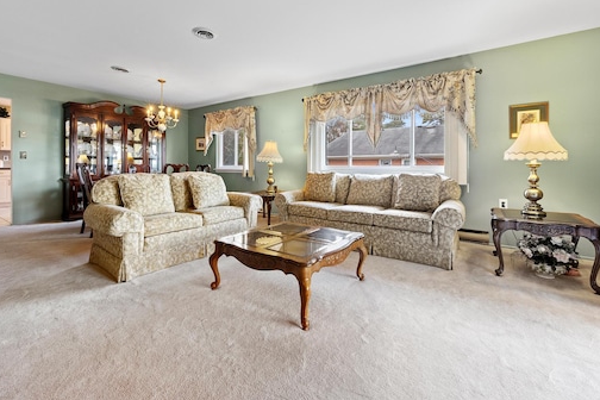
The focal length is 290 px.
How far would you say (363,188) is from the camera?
150 inches

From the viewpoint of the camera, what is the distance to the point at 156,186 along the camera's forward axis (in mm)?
3135

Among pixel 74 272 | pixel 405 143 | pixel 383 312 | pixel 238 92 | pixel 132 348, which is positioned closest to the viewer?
pixel 132 348

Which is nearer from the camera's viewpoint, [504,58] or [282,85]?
[504,58]

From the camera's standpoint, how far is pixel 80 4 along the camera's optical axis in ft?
7.92

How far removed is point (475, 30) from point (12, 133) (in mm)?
6554

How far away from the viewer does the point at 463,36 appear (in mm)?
3034

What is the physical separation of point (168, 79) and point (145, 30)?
171cm

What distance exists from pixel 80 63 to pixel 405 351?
4.98 m

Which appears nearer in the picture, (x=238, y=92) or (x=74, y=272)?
(x=74, y=272)

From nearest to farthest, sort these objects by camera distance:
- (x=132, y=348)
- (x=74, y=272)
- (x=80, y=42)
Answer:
(x=132, y=348) < (x=74, y=272) < (x=80, y=42)

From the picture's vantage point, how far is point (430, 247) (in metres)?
2.90

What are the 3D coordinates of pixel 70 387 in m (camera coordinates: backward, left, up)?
(-1.33, 1.00, -0.81)

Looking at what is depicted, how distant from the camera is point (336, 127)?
15.7 feet

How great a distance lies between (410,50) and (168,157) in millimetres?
5402

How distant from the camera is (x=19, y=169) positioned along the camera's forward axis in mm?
4679

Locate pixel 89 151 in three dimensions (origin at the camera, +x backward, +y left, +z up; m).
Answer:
(-5.22, 3.78, 0.89)

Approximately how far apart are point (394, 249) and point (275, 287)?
1.39 metres

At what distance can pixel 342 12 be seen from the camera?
2554mm

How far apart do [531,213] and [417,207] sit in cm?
103

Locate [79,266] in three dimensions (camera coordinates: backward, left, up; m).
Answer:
(-2.84, 2.11, -0.62)

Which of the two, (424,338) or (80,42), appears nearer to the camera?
(424,338)

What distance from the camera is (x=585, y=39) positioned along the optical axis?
289 centimetres
